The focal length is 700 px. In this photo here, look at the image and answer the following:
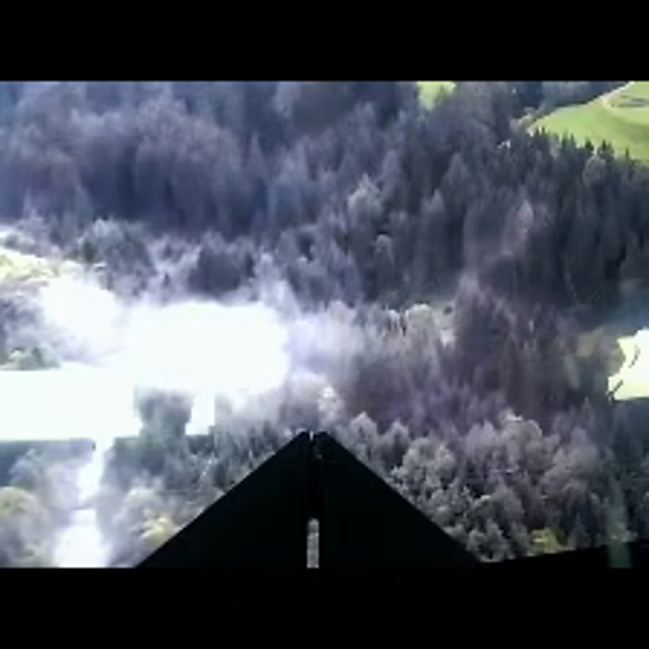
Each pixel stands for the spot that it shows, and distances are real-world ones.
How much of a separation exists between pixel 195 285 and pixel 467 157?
18.8 centimetres

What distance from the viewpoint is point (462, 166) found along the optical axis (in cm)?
43.7

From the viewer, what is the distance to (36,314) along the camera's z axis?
1.311 feet

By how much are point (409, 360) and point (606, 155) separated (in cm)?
18.7

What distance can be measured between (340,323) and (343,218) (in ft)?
0.211

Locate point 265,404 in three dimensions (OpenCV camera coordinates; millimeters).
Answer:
(-23, 43, 429)

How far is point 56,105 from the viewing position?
0.392 metres

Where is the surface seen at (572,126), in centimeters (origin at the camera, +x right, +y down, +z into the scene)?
(17.3, -13.5, 44.7)

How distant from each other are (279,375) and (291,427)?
0.034 metres

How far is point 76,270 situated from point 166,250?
53mm

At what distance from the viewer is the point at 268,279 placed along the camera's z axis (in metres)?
0.423

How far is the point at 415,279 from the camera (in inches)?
17.24

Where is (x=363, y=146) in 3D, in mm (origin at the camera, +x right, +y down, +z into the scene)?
(37, -115, 424)

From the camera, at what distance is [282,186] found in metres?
0.419

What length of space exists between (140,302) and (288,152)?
0.413 feet

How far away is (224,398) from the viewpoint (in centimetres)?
42.5

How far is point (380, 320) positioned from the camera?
43.6 centimetres

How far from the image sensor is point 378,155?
1.400 feet
